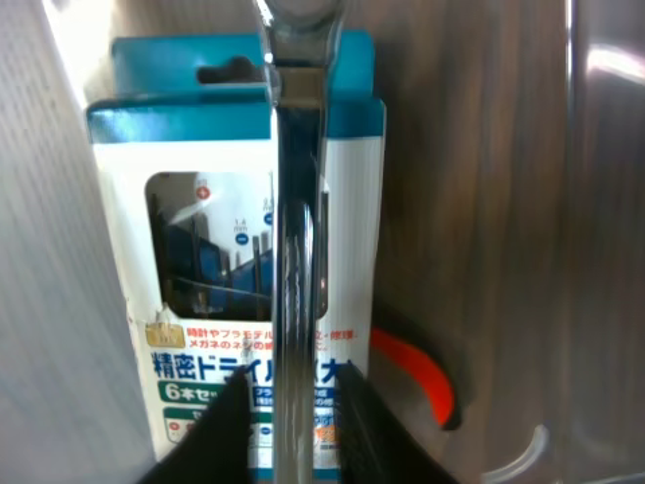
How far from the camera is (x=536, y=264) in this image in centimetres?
17.1

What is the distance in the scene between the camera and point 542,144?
154 mm

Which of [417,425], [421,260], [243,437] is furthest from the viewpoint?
[417,425]

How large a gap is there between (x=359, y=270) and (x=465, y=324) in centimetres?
7.7

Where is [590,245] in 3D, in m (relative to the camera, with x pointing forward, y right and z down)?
(0.168, 0.100, 0.001)

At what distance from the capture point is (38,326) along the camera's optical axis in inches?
6.95

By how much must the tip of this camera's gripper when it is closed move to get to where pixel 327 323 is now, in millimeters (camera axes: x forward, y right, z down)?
(31, 8, -11)

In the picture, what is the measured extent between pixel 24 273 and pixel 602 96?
0.22m

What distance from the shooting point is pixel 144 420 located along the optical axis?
196 mm

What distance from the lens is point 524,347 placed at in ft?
0.60

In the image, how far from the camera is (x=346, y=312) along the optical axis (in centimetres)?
12.7

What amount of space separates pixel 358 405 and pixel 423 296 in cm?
10.3

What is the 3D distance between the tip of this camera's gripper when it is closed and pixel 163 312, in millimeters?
54

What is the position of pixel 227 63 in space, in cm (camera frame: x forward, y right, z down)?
(10.8, -2.4, -4.5)

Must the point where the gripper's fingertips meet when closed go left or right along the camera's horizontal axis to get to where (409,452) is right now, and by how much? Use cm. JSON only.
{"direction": "right", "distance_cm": 1.9}

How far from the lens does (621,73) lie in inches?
5.75

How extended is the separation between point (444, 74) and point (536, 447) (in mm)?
170

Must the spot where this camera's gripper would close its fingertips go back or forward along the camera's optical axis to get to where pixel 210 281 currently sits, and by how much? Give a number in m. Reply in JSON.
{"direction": "forward", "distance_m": 0.028}

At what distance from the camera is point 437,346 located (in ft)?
0.60

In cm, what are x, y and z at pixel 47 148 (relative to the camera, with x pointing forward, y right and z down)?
(15.0, -9.9, -3.4)

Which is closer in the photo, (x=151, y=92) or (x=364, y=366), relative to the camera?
(x=151, y=92)

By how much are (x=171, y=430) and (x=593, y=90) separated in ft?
0.59

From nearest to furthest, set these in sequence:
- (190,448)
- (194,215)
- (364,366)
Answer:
(190,448), (194,215), (364,366)

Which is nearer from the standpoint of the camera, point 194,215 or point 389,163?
point 194,215

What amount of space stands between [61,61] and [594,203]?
19.2 cm

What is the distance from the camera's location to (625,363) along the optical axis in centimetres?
18.8

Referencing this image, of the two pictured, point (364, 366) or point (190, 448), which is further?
point (364, 366)
